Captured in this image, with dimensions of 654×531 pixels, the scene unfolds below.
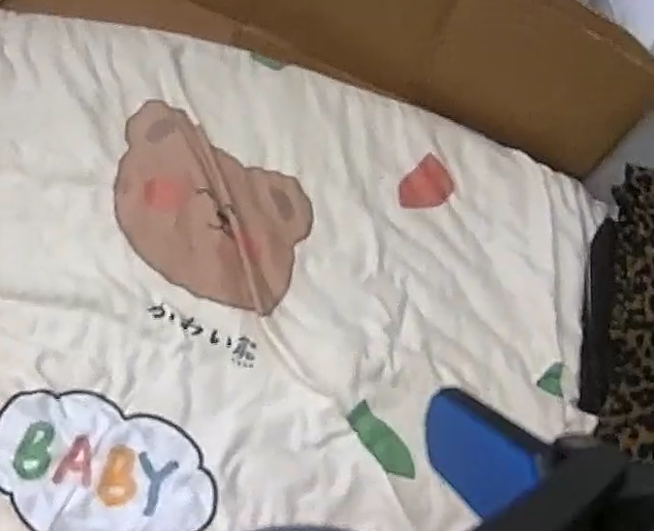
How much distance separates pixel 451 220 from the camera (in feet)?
2.34

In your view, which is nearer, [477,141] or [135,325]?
[135,325]

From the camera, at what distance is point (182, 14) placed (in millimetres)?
778

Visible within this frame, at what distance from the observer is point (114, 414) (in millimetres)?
521

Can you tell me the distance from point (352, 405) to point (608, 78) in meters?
0.40

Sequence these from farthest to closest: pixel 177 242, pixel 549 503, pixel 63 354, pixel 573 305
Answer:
pixel 573 305, pixel 177 242, pixel 63 354, pixel 549 503

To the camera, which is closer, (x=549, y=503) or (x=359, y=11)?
(x=549, y=503)

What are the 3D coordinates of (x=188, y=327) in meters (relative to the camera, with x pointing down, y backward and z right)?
(0.051, -0.575, -0.113)

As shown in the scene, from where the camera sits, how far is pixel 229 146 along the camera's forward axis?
677mm

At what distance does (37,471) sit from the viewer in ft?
1.57

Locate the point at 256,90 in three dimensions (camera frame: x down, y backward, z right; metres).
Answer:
(-0.181, -0.723, -0.071)

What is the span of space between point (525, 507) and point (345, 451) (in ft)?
1.63

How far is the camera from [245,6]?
78.1 cm

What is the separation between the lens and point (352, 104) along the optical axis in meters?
0.76

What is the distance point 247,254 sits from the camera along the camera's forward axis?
0.62 metres

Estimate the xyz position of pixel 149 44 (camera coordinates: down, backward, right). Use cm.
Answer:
(-23.3, -70.7, -18.3)

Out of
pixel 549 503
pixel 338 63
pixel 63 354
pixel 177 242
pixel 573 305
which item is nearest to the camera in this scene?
pixel 549 503

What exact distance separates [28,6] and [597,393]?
2.411ft

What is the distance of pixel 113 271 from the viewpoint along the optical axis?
1.891 feet

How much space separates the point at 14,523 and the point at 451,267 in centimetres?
45.3

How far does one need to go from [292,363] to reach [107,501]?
0.19 meters

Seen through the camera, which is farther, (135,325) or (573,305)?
(573,305)

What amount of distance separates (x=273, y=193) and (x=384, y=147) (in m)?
0.14
